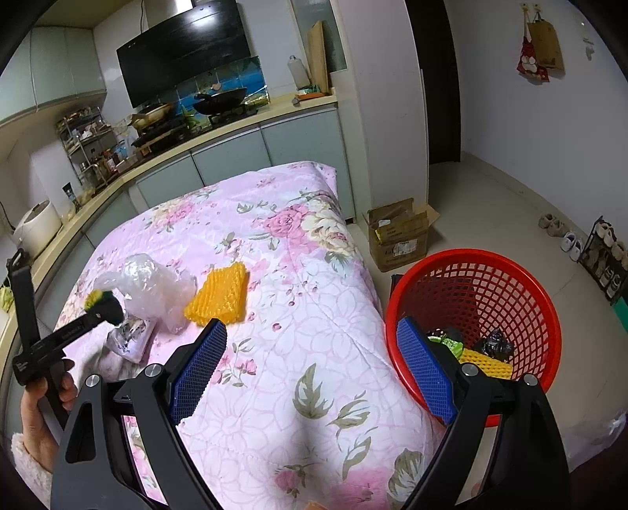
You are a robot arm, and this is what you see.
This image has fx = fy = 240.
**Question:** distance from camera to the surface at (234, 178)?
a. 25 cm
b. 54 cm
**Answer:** b. 54 cm

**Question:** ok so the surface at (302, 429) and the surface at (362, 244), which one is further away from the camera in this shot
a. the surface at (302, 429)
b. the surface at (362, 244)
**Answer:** b. the surface at (362, 244)

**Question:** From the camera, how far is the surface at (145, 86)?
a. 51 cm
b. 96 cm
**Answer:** b. 96 cm

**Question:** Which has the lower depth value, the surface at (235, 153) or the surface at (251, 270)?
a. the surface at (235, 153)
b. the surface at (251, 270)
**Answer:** b. the surface at (251, 270)

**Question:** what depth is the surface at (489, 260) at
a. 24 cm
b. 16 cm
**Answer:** a. 24 cm

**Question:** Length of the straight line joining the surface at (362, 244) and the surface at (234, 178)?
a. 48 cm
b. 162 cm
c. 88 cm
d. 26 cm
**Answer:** c. 88 cm

